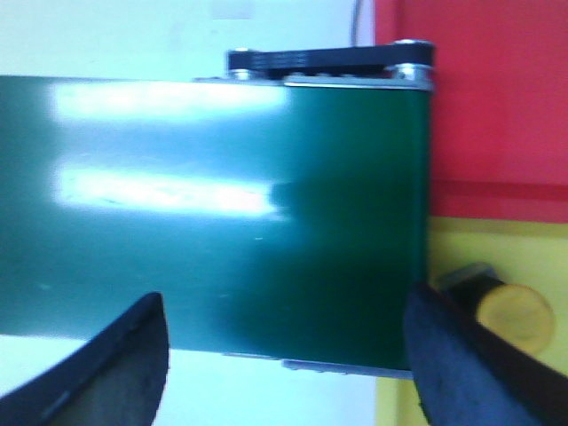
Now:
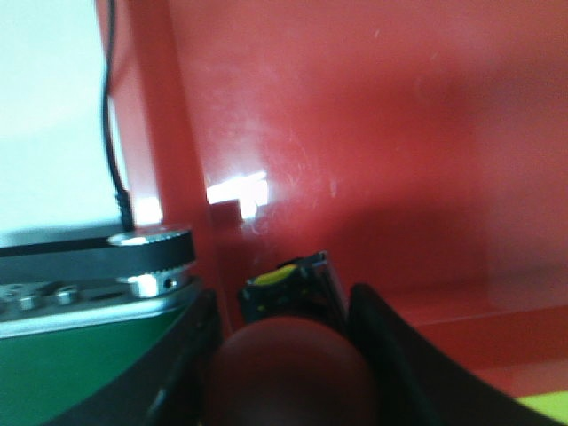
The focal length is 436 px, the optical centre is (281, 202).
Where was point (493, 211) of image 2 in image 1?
out of view
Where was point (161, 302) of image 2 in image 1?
[415, 82]
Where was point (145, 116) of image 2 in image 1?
out of view
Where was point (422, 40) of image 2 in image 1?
out of view
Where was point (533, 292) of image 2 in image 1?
out of view
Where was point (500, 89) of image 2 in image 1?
out of view
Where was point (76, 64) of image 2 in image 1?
out of view
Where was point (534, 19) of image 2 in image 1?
out of view
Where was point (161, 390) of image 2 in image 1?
on the gripper
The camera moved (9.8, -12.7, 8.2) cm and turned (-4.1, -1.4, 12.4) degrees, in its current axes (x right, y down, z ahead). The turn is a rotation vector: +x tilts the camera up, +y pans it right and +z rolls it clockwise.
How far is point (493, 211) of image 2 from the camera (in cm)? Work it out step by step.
Match in image 1: out of view, so can't triangulate
Depth: about 20.4 cm
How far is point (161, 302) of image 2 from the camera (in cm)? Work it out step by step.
Match in image 1: (415, 82)
Lens distortion: small
With the camera's turn undone = (415, 82) rotated by (4.1, 1.4, -12.4) degrees = (397, 19)
Shift in y = 19 - 302 = -283 px
Pixels from centre = 19 - 202 = -183 px
Depth = (focal length * move down - pixels from centre * move ahead) / shift = (436 * (-12.7) - (-183) * 8.2) / (-283) = (-5537.2 - (-1500.6)) / (-283) = -4036.6 / (-283) = 14.3 cm
